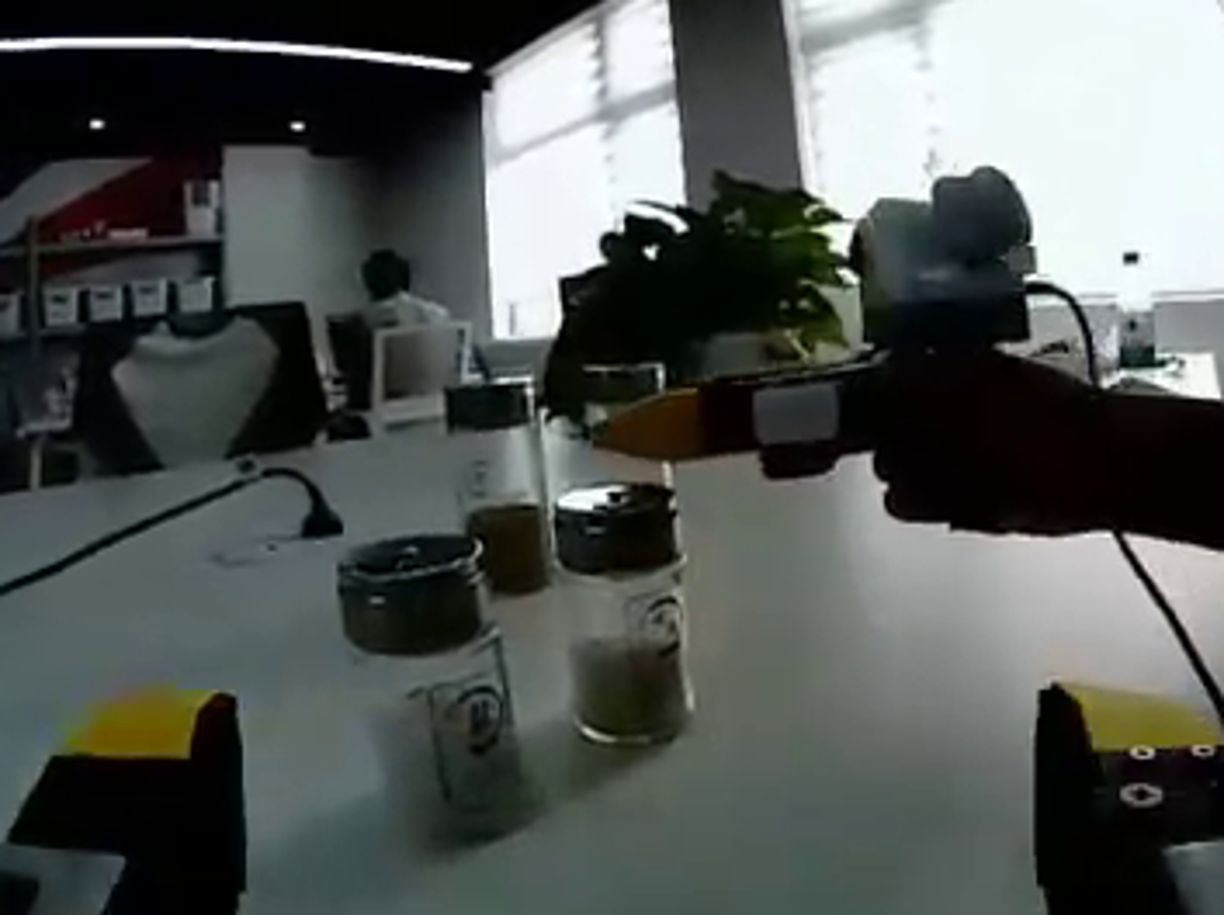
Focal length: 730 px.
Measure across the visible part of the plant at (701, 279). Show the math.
Actual size ≈ 45.0 cm
Edges: (562, 320), (832, 241)
Size in the image = √((832 - 562)² + (320 - 241)²) = 281 px
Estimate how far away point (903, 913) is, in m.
0.14
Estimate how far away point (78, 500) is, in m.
0.70
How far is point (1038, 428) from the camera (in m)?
0.25
